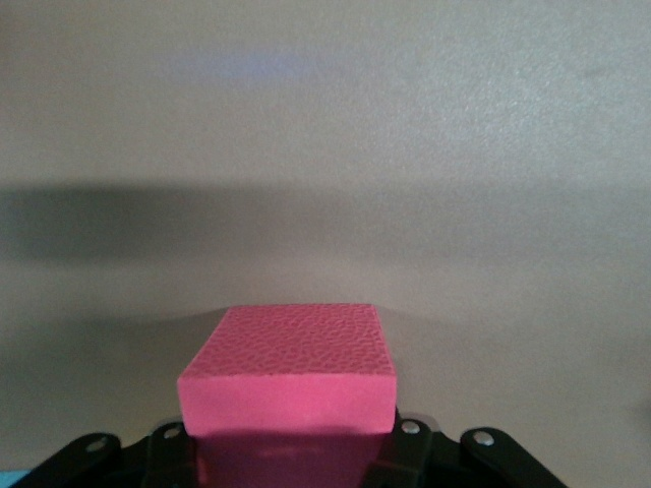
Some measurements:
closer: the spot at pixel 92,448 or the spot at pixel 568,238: the spot at pixel 92,448
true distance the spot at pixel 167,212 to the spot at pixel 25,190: 5.6 centimetres
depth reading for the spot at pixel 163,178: 15.2 centimetres
